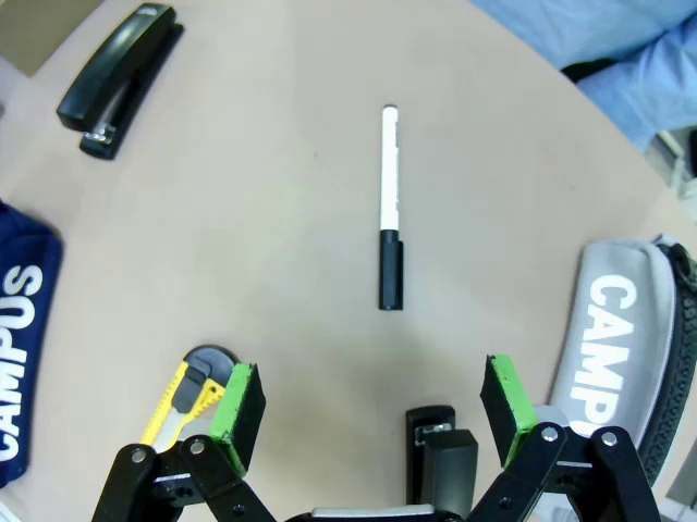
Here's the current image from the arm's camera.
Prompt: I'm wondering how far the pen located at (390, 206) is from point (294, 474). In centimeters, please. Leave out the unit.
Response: 18.6

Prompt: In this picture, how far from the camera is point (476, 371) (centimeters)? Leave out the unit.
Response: 25.2

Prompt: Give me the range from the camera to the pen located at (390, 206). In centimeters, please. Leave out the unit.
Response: 25.4

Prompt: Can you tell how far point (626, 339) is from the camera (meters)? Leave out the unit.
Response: 0.225

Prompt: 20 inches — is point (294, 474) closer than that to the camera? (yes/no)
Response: Yes

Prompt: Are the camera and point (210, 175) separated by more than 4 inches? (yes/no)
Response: Yes

